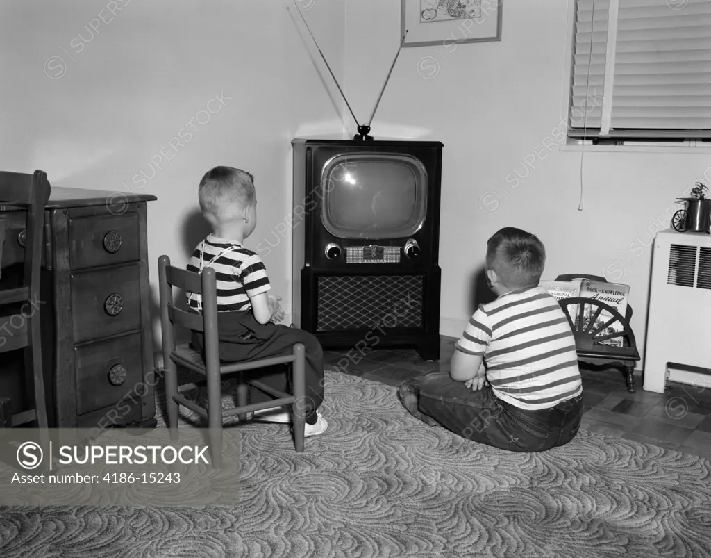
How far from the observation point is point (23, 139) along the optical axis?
221cm

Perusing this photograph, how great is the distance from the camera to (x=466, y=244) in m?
3.24

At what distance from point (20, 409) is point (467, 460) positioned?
4.03ft

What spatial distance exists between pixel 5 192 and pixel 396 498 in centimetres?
120

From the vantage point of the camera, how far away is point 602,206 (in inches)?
114

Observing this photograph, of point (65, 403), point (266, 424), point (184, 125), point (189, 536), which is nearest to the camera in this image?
point (189, 536)

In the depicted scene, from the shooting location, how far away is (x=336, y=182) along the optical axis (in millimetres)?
2838

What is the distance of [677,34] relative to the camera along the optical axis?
2.66 m

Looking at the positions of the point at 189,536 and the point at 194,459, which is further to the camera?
the point at 194,459

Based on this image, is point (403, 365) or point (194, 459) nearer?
point (194, 459)

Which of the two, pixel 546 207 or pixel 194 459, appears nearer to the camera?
pixel 194 459

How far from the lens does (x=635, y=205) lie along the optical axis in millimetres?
2820

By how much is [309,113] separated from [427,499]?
2032 millimetres

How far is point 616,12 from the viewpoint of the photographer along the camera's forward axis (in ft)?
9.07

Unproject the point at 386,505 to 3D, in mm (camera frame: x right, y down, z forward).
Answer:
(74, 540, 1724)

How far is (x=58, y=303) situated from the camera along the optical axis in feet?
5.97

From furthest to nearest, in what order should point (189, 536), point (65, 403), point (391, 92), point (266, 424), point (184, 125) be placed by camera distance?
point (391, 92) > point (184, 125) > point (266, 424) > point (65, 403) > point (189, 536)

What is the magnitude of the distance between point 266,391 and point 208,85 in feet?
4.33

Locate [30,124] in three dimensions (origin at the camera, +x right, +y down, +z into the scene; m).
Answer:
(-1.00, -0.47, 2.22)

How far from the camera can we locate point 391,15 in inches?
129

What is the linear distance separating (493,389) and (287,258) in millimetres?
1472

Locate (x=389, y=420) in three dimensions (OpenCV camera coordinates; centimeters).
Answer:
(11, 45, 228)

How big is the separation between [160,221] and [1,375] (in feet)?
2.96
